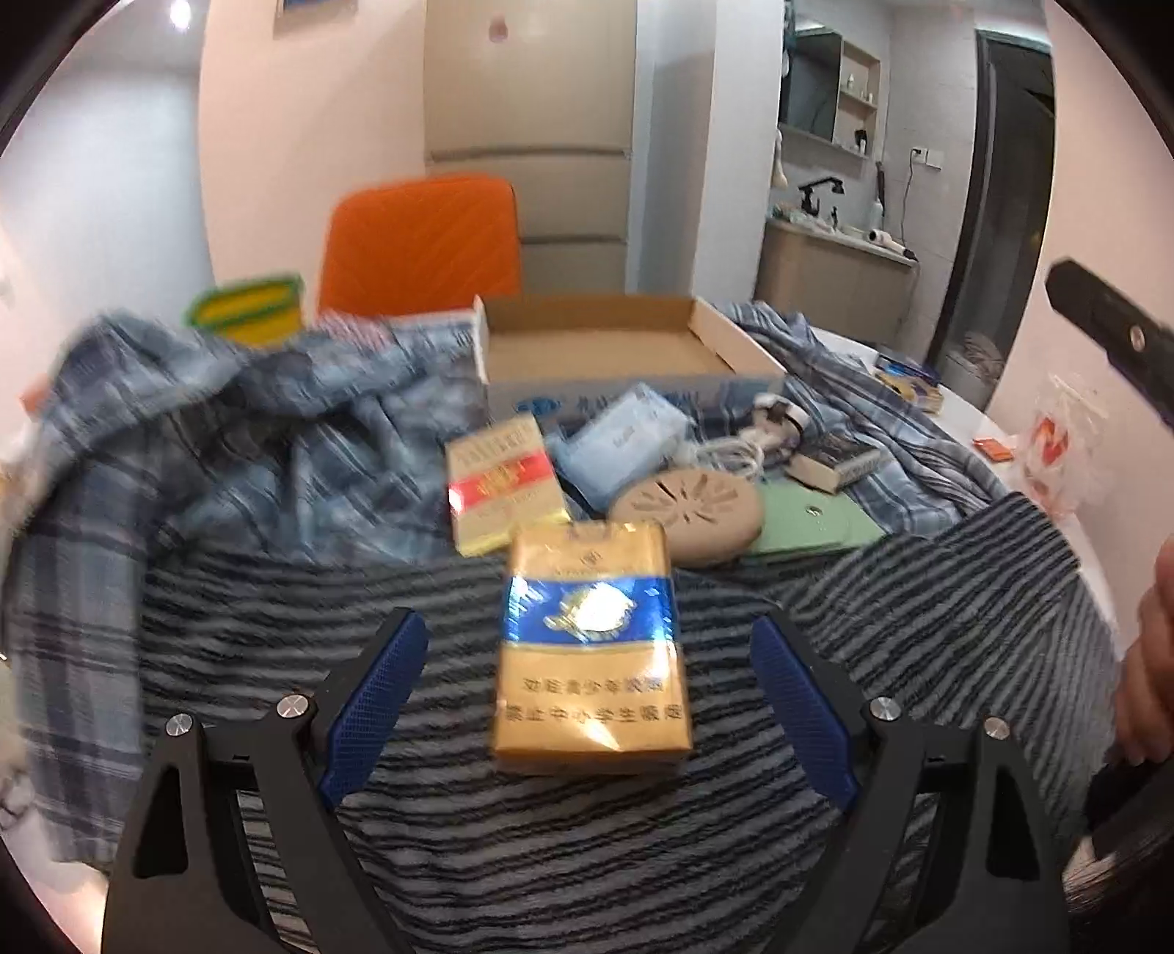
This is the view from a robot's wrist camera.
### Does dragging the plaid shirt at pixel (x=243, y=441) leftward take it away from the middle of the image?
yes

### Which of the tissue pack at pixel (x=624, y=441) or the gold-and-blue cigarette pack at pixel (x=591, y=646) could the wrist camera touch with a shorter straight move?
the gold-and-blue cigarette pack

### Which way should the wrist camera pan, left or right, to push the plaid shirt at pixel (x=243, y=441) out of the image soonest?
right

